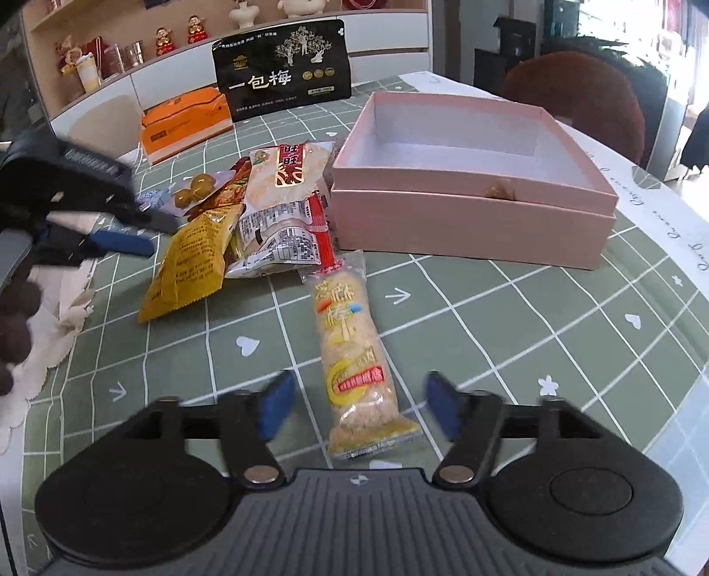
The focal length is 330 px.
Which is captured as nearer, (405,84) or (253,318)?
(253,318)

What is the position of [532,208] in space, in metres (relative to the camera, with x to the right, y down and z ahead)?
(0.112, -0.058, 0.185)

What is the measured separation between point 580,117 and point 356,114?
71.5 cm

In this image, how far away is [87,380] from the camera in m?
0.179

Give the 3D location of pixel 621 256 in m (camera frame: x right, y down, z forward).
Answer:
(0.227, -0.037, 0.217)

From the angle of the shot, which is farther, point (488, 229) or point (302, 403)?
point (488, 229)

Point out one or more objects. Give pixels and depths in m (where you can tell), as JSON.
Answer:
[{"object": "green checked tablecloth", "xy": [510, 319], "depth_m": 0.190}, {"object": "long rice-crisp bar", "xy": [355, 350], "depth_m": 0.155}, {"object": "large rice-cracker packet", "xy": [284, 200]}, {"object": "black plum bag", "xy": [286, 71], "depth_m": 0.475}, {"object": "orange carton", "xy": [186, 122], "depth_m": 0.420}, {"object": "yellow snack packet", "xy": [191, 266], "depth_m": 0.197}]

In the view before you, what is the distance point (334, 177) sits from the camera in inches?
7.89

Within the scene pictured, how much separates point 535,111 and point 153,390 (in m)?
0.435

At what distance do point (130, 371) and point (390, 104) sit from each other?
353 mm

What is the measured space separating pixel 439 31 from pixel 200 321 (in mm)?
3313

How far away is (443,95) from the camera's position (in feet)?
0.990

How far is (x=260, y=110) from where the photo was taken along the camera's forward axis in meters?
0.507

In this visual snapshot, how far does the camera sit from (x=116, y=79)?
79.6 centimetres

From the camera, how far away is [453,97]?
0.301m

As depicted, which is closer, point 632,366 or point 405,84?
point 632,366

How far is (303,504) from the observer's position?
48 millimetres

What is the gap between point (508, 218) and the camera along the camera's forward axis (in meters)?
0.195
